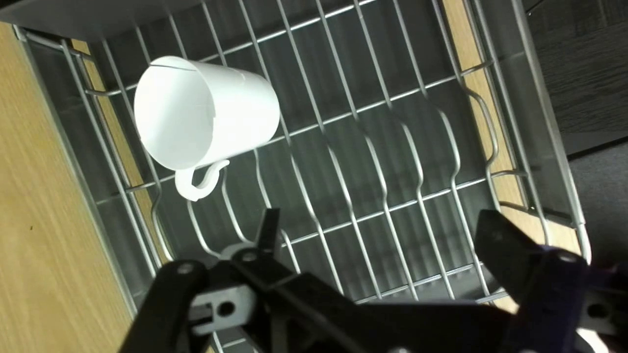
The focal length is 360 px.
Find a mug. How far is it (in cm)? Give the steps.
Location: (234, 102)
Edge pixels: (154, 60), (238, 154)
Size in pixels = sqrt((238 - 154)^2 + (154 - 60)^2) = 126 px
Physical size ≈ 8.1 cm
Depth = focal length * physical size / size in pixels = 360 * 8.1 / 126 = 23.1 cm
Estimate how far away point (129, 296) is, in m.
0.27
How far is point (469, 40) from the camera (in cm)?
31.2
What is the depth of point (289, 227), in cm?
33.6
